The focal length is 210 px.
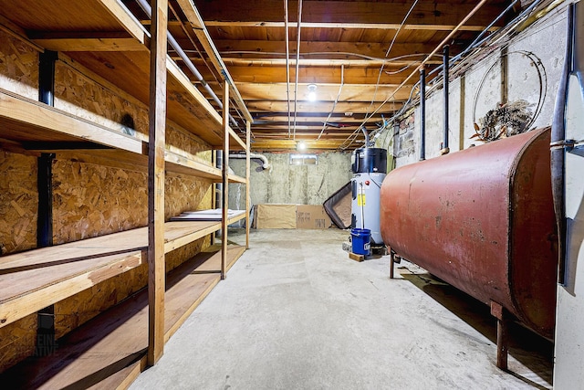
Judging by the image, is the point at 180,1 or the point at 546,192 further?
the point at 180,1

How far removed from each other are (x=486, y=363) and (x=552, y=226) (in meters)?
0.74

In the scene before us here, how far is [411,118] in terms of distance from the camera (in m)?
3.08

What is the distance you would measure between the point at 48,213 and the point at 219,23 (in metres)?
1.75

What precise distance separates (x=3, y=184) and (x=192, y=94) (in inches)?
40.3

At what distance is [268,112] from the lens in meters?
3.54

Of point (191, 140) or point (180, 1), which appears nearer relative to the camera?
point (180, 1)

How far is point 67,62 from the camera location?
1145 millimetres

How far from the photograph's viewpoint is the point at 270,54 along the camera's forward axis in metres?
2.05

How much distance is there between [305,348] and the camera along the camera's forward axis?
1.11m

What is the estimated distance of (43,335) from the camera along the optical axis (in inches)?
41.6

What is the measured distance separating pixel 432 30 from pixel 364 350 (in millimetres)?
2619

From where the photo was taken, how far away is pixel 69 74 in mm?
1178

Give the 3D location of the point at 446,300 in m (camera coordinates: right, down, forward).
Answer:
(1.26, 0.86, 1.69)

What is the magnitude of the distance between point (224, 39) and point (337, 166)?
4472 millimetres

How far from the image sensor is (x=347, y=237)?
14.2 ft

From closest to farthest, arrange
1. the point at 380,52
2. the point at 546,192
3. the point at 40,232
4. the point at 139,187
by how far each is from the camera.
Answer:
the point at 546,192, the point at 40,232, the point at 139,187, the point at 380,52

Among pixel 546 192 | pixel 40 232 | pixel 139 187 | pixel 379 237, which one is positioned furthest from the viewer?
pixel 379 237

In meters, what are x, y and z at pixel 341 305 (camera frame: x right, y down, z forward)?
(0.38, 0.84, 1.57)

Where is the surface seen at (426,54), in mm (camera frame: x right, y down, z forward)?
(1342, -1401, 2061)

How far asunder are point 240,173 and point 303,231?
2436 mm

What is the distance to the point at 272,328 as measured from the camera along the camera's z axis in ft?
4.22

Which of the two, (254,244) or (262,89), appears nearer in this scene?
(262,89)
